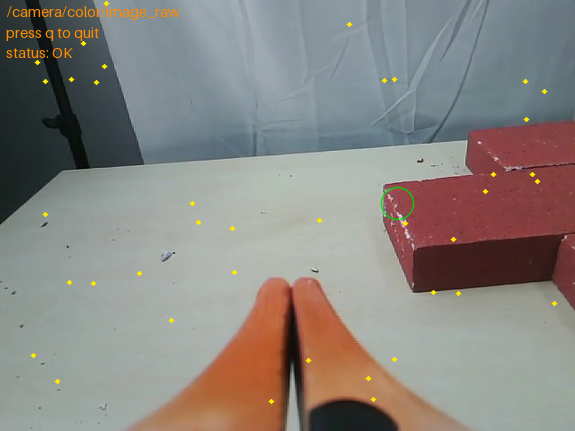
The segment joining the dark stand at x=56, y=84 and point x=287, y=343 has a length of 77.0 centimetres.
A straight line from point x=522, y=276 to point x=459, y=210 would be 7.6 centimetres long.
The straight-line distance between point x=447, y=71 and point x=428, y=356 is 50.5 centimetres.
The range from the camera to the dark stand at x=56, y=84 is 72.9 centimetres.
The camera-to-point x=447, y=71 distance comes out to 70.2 centimetres.
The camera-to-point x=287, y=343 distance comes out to 9.1 centimetres.
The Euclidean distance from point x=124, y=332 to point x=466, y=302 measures 30.1 centimetres.
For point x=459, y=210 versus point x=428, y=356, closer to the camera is point x=428, y=356.
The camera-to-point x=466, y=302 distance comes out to 38.4 centimetres.
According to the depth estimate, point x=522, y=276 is 39.2 centimetres from the camera.
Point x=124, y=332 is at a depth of 39.6 centimetres.
